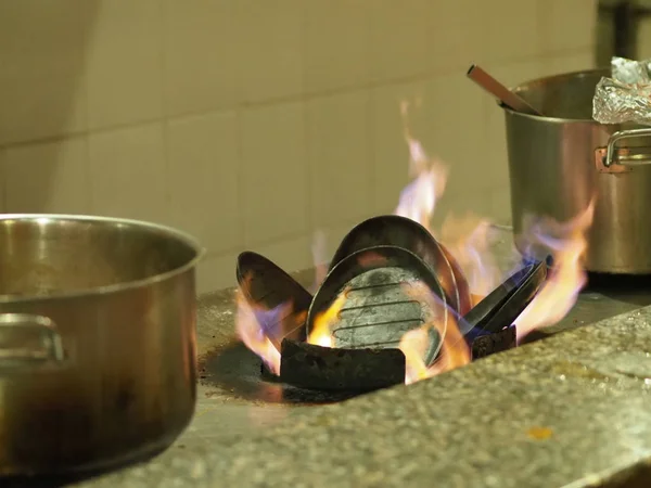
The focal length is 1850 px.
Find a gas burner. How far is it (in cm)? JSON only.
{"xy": [378, 309], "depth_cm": 221.5}
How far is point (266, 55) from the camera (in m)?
2.761
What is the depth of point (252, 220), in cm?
280.8
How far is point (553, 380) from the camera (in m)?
1.804
